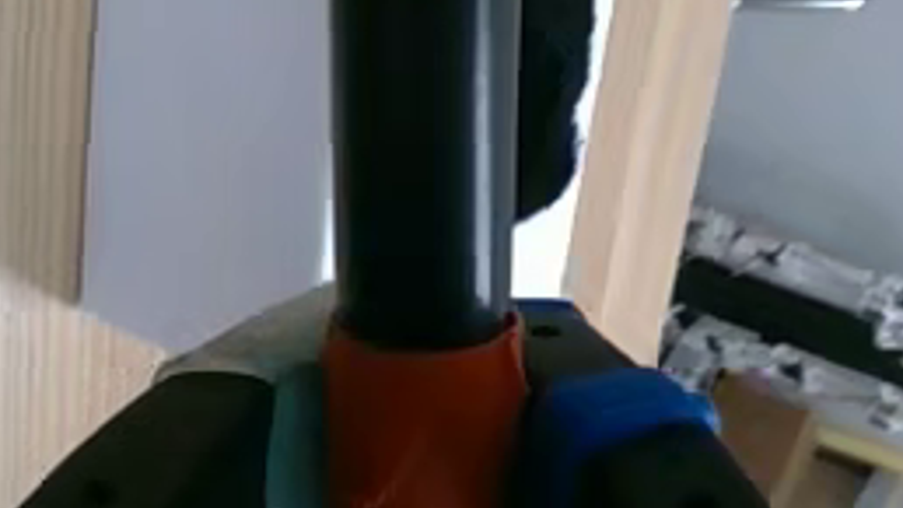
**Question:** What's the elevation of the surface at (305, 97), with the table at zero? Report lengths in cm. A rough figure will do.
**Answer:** Around 7 centimeters

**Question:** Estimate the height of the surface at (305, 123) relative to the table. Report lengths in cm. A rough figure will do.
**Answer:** Around 7 centimeters

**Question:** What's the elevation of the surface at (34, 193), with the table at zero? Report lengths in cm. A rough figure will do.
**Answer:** Around 0 centimeters

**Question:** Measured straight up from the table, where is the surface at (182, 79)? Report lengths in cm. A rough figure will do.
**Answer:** Around 3 centimeters

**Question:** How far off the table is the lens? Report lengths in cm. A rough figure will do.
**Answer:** Around 26 centimeters

